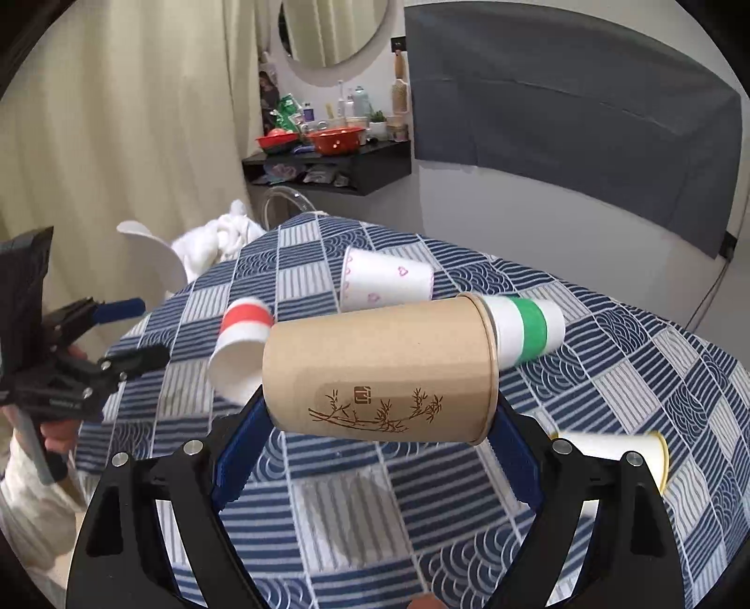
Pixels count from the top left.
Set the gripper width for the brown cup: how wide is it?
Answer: 5.1 cm
